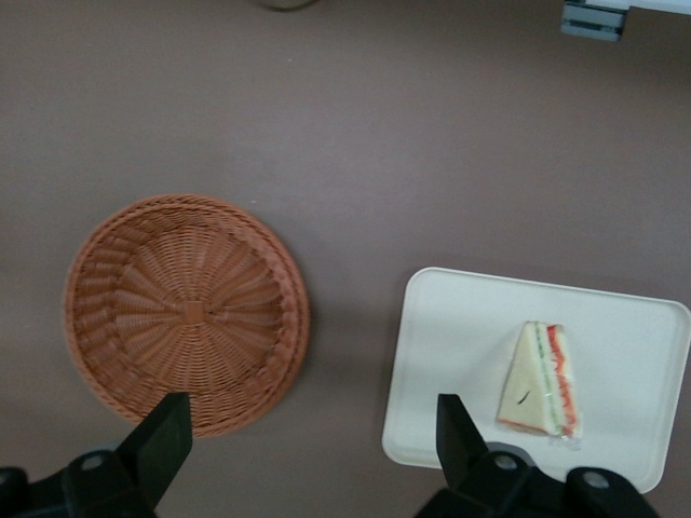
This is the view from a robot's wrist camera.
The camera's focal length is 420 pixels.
lateral gap from the fingertips to the basket near (186, 311): Left 19.1 centimetres.
forward TCP travel left to the basket near (186, 311): 36.1 centimetres.
